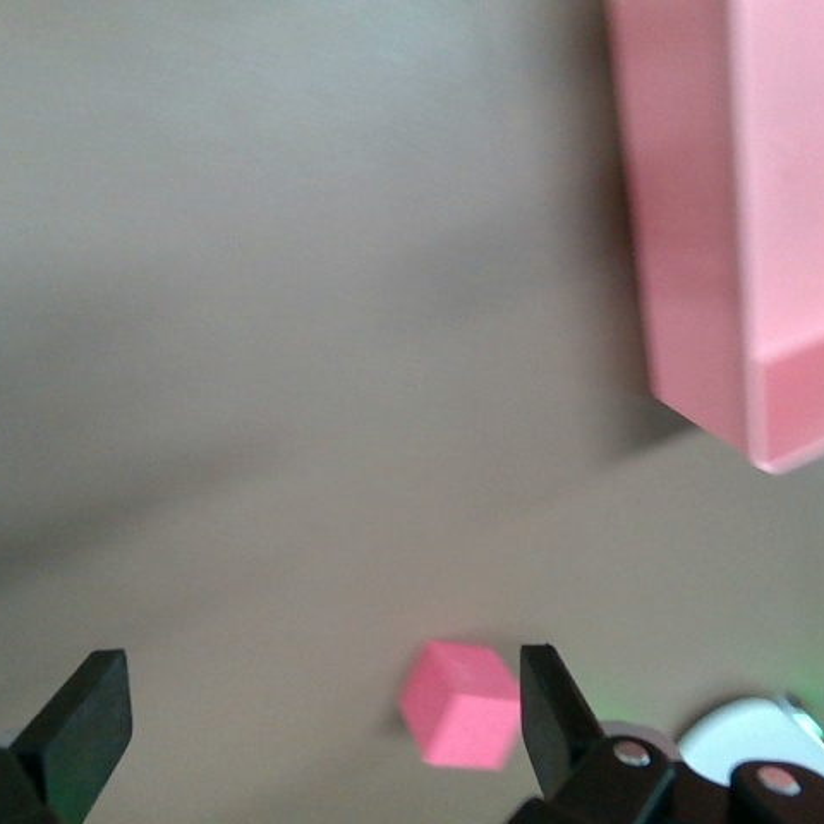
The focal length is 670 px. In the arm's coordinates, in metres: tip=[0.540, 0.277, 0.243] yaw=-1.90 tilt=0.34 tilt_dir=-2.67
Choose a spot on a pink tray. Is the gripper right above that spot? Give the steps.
Pink tray: pixel (768, 133)
Going straight down, the gripper lands at: (241, 377)
Error right in the picture ≈ 0.348 m
Error up in the picture ≈ 0.134 m
Picture right, in the arm's axes = (cos(yaw), sin(yaw)) = (cos(-1.90), sin(-1.90)) = (-0.323, -0.946)
Picture up, in the arm's axes = (-sin(yaw), cos(yaw)) = (0.946, -0.323)
Move = error right × picture right + error up × picture up = 0.348 × (-0.323, -0.946) + 0.134 × (0.946, -0.323) = (0.014, -0.372) m
Target = tip + move = (0.540, 0.277) + (0.014, -0.372) = (0.554, -0.095) m
Length of the move = √(0.014² + (-0.372)²) = 0.372 m
Lined up (within 0.02 m)? 0.372 ≥ 0.02, so no
